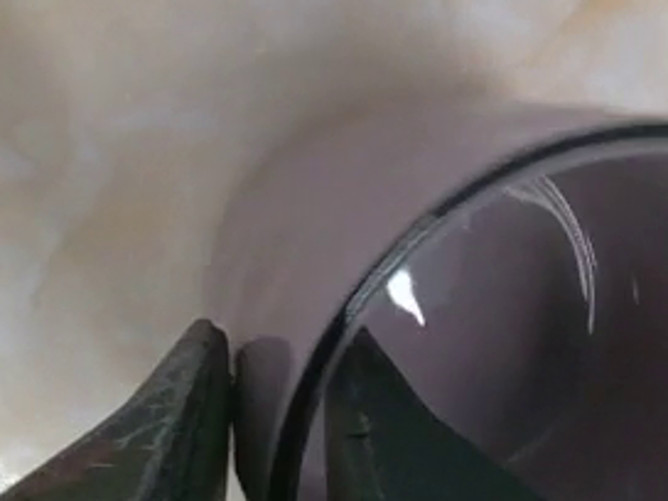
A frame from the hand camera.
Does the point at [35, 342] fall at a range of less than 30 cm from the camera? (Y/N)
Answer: Y
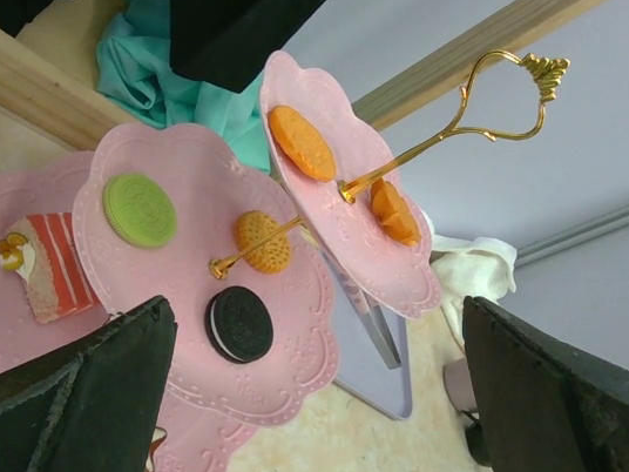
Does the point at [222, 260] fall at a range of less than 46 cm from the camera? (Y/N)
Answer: Y
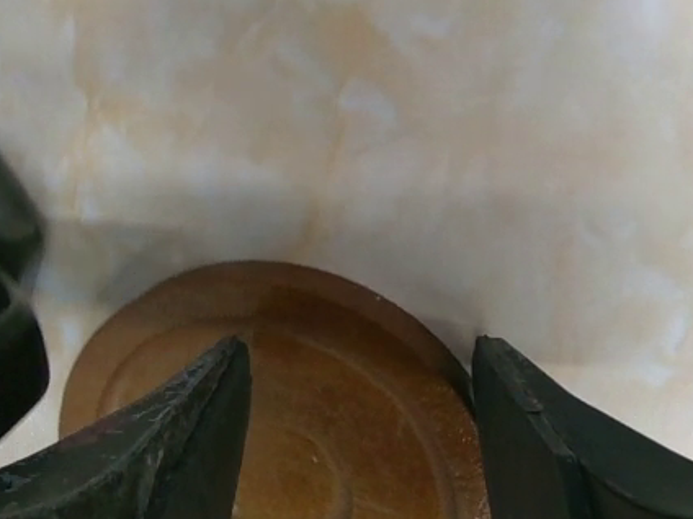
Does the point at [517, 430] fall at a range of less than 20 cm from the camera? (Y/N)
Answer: Y
